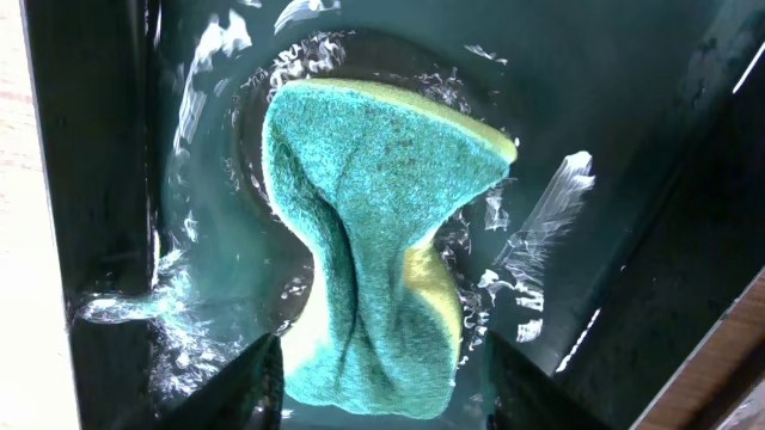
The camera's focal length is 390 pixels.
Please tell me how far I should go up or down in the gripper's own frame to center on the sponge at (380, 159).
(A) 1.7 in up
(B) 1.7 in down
A
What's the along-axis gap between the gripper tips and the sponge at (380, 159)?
0.9 in
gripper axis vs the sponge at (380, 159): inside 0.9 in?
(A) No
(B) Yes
A
